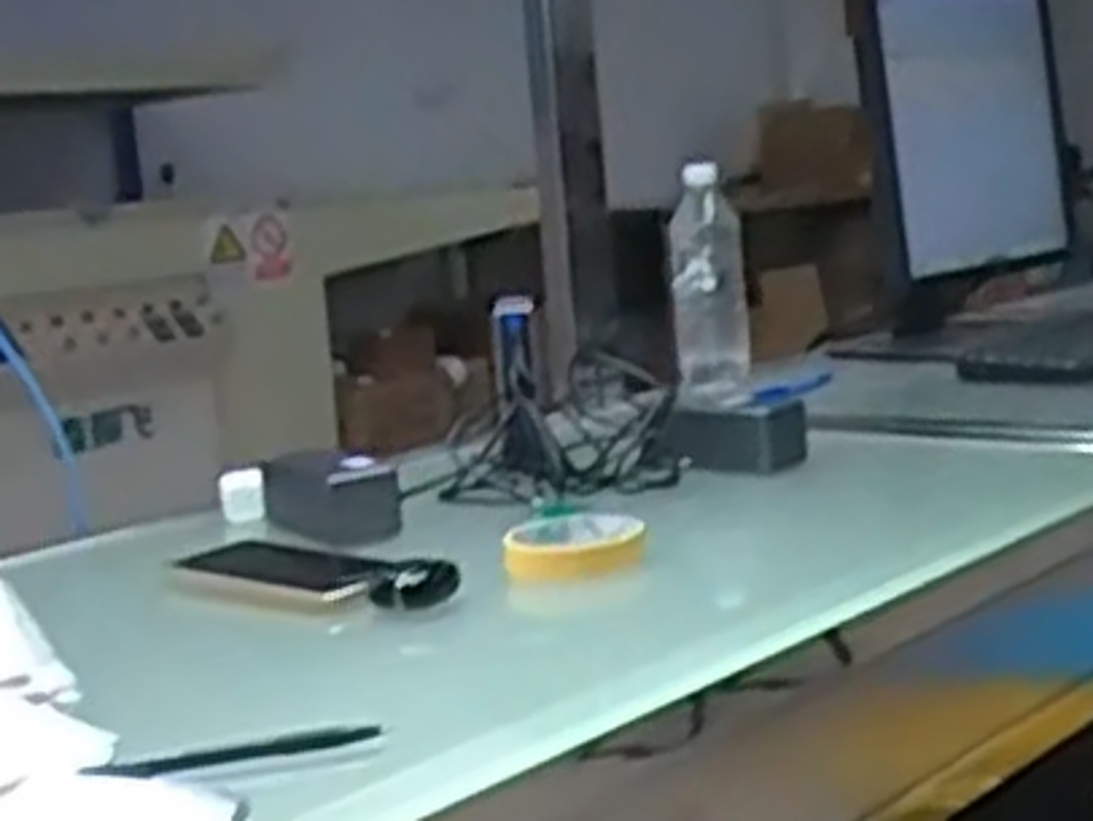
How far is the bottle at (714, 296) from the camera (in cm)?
156.3
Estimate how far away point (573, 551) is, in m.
0.976
